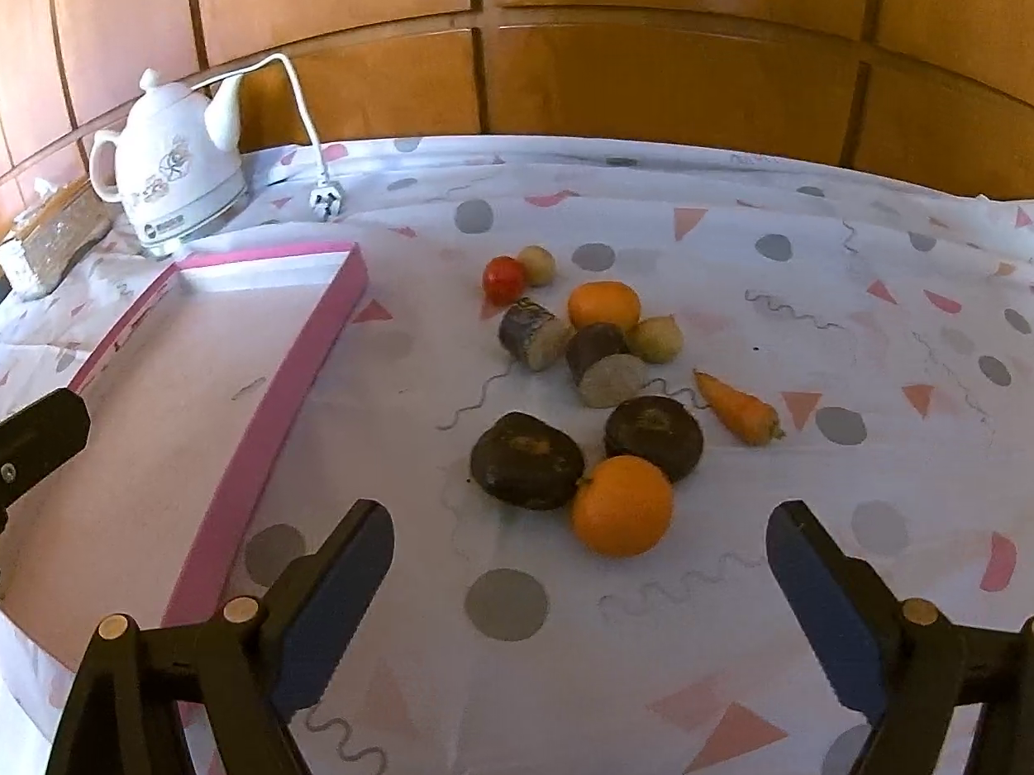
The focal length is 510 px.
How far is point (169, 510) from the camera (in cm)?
18.1
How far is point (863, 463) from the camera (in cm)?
21.9
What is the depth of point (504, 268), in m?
0.303
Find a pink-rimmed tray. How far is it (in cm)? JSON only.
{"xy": [197, 383], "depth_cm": 24.7}
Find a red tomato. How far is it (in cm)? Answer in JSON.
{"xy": [504, 276], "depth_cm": 30.2}
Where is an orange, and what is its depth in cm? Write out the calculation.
Location: (623, 503)
Endpoints: (600, 554), (647, 461)
Apparent size = sqrt((647 - 600)**2 + (554 - 461)**2) = 104 px
True size ~ 3.8 cm
Depth = focal length * true size / apparent size = 510 * 3.8 / 104 = 18.6 cm
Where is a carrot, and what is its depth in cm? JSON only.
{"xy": [743, 414], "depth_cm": 23.0}
